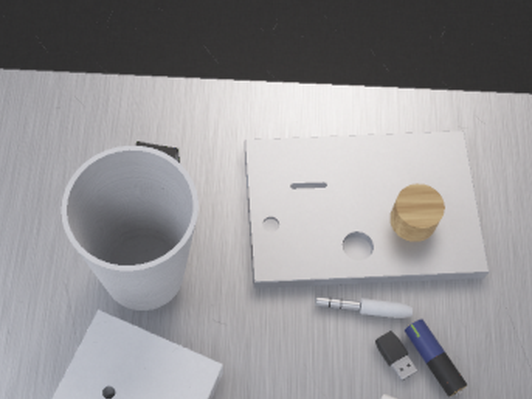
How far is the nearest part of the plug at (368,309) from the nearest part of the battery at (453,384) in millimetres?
~5 mm.
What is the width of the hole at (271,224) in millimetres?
~12 mm.
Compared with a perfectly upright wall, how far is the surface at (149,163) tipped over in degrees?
~6 deg.
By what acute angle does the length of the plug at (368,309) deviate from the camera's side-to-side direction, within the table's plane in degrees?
~6 deg.
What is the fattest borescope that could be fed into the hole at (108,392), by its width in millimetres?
~8 mm.
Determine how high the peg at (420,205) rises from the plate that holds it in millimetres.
~24 mm.
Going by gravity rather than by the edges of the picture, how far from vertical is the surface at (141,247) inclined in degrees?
~90 deg.
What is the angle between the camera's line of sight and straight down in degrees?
~25 deg.
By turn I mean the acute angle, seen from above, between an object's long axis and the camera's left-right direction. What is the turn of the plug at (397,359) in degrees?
~59 deg.
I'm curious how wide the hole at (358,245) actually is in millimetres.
~21 mm.
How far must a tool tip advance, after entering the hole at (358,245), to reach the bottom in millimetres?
~9 mm.
